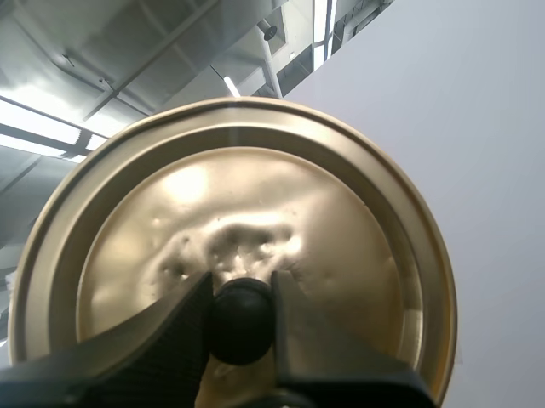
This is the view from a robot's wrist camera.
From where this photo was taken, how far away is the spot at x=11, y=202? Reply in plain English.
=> The spot at x=11, y=202 lies at roughly 9.4 ft from the camera.
